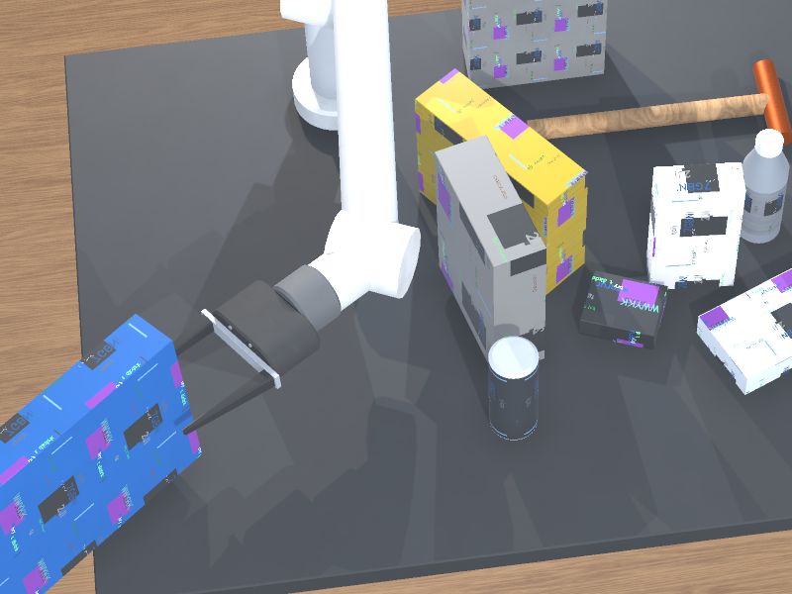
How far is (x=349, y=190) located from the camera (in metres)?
2.656

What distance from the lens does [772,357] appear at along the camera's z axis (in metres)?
2.664

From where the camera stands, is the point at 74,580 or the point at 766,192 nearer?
the point at 766,192

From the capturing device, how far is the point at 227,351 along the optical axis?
2.738m

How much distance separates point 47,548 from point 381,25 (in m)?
0.685

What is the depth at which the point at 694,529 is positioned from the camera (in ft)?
8.501

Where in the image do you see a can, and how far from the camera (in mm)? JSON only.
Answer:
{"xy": [513, 387], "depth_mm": 2566}

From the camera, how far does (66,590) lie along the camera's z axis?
3.549 metres

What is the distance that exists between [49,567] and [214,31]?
176.3 cm

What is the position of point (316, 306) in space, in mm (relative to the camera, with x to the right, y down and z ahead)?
(-85, 10, 2597)

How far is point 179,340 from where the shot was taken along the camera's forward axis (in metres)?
2.601

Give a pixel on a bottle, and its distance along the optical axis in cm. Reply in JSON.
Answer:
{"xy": [764, 187], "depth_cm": 270.4}

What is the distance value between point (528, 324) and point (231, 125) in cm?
49.5

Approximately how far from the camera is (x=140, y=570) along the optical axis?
2589 millimetres

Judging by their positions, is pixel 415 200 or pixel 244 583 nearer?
pixel 244 583

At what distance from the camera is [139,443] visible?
253.2cm

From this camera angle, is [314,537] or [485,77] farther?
[485,77]

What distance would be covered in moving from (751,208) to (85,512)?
0.817 metres

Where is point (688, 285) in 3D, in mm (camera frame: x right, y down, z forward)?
(330, -13, 2756)
